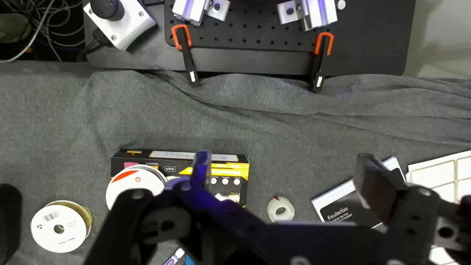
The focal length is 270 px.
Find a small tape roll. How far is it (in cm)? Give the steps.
Location: (278, 203)
Opposite edges: (267, 210), (293, 207)
Apparent span = sqrt((293 - 267)^2 + (210 - 207)^2) = 26 px
True span: about 5.5 cm
Distance from the camera = focal length * true span / apparent span = 270 * 5.5 / 26 = 57.1 cm
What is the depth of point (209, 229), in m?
0.095
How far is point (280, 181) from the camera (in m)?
0.566
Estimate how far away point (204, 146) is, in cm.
53.6
